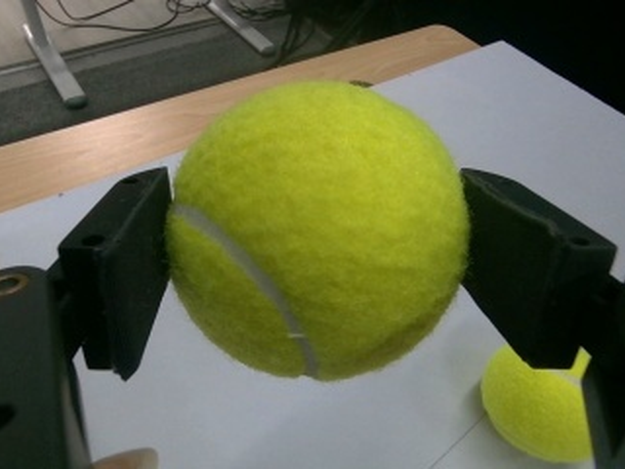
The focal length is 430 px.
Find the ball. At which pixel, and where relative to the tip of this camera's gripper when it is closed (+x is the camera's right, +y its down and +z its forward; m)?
(315,229), offset (0.003, 0.004, -0.047)

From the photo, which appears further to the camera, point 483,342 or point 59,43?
point 59,43

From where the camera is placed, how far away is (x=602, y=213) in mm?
414

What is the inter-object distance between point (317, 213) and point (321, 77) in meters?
0.494

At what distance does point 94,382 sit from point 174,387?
0.152 feet

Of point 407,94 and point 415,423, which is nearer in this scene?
point 415,423

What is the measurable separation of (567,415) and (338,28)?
1850mm

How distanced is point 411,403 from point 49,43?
5.898ft

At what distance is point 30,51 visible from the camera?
1505 millimetres

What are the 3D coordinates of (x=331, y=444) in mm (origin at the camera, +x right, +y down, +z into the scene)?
(10, 119, 241)

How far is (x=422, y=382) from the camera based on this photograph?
0.275m

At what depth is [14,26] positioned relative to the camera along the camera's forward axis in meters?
1.584

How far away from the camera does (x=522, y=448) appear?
0.244m

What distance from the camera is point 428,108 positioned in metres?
0.470

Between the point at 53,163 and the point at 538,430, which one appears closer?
the point at 538,430

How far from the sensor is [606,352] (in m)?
0.069

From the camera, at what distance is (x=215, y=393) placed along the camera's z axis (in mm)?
246

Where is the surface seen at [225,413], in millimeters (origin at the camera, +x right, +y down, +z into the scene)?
(-50, 103, 240)
